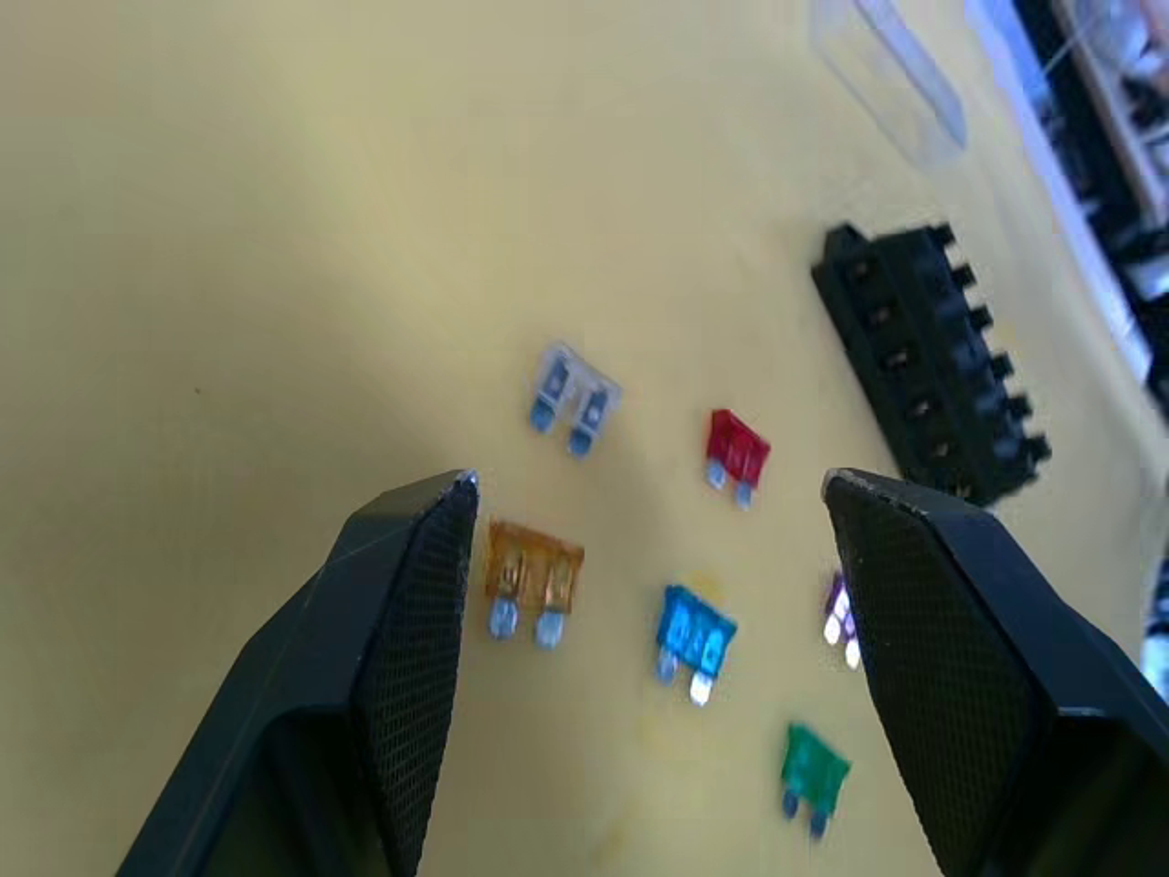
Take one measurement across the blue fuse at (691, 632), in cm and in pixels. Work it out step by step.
True size ≈ 1.8 cm
Edge pixels: (671, 682), (704, 601)
Apparent size = √((704 - 671)² + (682 - 601)²) = 87 px
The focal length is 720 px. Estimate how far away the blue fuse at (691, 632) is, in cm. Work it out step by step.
Depth = focal length × true size / apparent size = 720 × 1.8 / 87 = 14.9 cm
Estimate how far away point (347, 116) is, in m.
0.133
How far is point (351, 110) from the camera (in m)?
0.134
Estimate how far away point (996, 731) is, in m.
0.061
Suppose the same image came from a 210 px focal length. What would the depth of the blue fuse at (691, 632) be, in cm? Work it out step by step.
Depth = focal length × true size / apparent size = 210 × 1.8 / 87 = 4.3 cm
